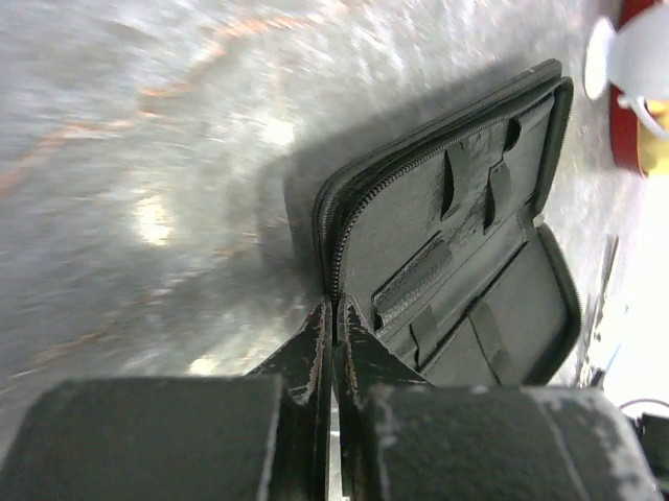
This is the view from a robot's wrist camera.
Comparing the spot at [639, 92] and the spot at [480, 96], the smaller distance from the camera belongs to the spot at [480, 96].
Taking depth into account, the spot at [544, 214] and the spot at [639, 92] are thirteen centimetres apart.
In the depth comparison of the spot at [544, 214] and the spot at [368, 109], the closer one is the spot at [368, 109].
The vector from the spot at [456, 162] to the spot at [480, 96] has a length of six centimetres.
Measured point to point, the spot at [368, 109] and the spot at [19, 265] are thirteen centimetres apart.
